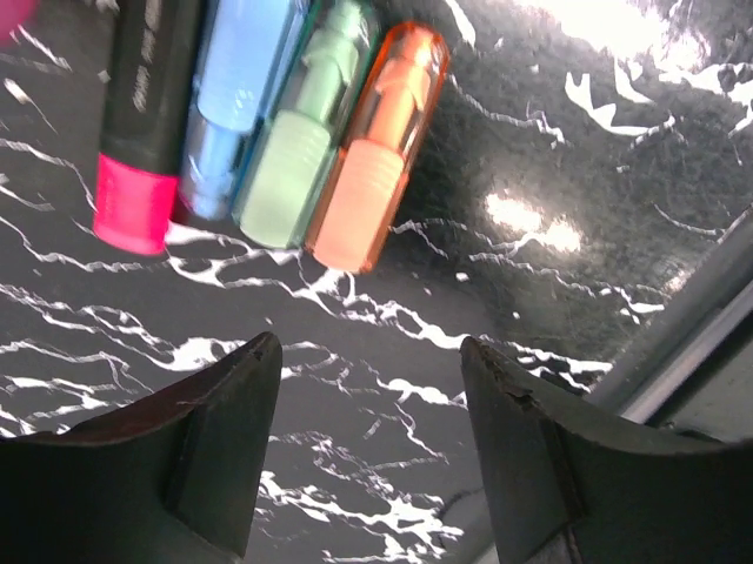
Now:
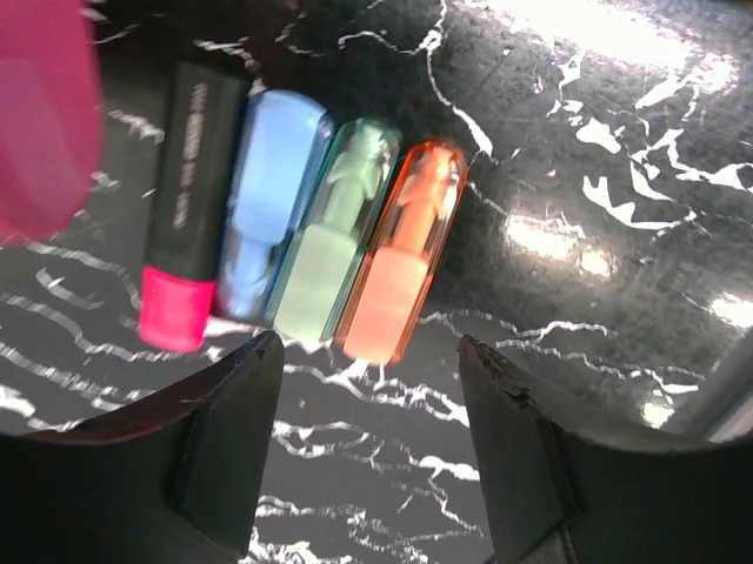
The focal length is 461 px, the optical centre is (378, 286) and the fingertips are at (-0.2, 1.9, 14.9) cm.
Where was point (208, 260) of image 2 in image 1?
[170, 150]
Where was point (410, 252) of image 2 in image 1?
[385, 146]
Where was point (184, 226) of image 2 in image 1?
[144, 104]
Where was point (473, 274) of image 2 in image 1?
[449, 179]
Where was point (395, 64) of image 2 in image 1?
out of view
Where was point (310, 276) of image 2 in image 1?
[279, 172]
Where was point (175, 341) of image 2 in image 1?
[134, 243]
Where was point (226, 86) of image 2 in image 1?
out of view
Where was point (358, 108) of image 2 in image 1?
out of view
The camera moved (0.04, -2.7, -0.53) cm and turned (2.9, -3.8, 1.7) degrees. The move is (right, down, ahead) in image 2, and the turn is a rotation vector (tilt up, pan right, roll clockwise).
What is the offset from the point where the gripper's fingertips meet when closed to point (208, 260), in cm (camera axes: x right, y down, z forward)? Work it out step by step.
Match in image 1: (170, 150)
Lens distortion: small
Without the rotation = (170, 150) rotated by (-2.9, 3.8, -1.7) degrees = (205, 184)
Parallax in y = 184 - 260 = -76 px
Pixels from centre = 184 - 286 = -102 px
Depth = (focal length * move down - pixels from centre * move ahead) / parallax = (461 * (-2.7) - (-102) * (-0.53)) / (-76) = (-1244.7 - 54.06) / (-76) = -1298.76 / (-76) = 17.1 cm
Right of the camera = (x - centre x) * depth / focal length = (208 - 378) * 17.1 / 461 = -6.3 cm
Down from the camera = (y - centre y) * depth / focal length = (260 - 286) * 17.1 / 461 = -1.0 cm
Offset = (right, down, depth) - fingertips = (-6.3, -1.0, 17.1) - (-0.2, 1.9, 14.9) = (-6.1, -2.9, 2.2) cm
Would closing now pinch that exact spot? no
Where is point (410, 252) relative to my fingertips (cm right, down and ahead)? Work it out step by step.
Match in image 1: (385, 146)
Lens distortion: small
Without the rotation = (385, 146) rotated by (-2.9, 3.8, -1.7) degrees = (412, 170)
Parallax in y = 170 - 252 = -82 px
Pixels from centre = 170 - 286 = -116 px
Depth = (focal length * move down - pixels from centre * move ahead) / parallax = (461 * (-2.7) - (-116) * (-0.53)) / (-82) = (-1244.7 - 61.48) / (-82) = -1306.18 / (-82) = 15.9 cm
Right of the camera = (x - centre x) * depth / focal length = (410 - 378) * 15.9 / 461 = 1.1 cm
Down from the camera = (y - centre y) * depth / focal length = (252 - 286) * 15.9 / 461 = -1.2 cm
Offset = (right, down, depth) - fingertips = (1.1, -1.2, 15.9) - (-0.2, 1.9, 14.9) = (1.3, -3.1, 1.0) cm
Would closing now pinch that exact spot? no
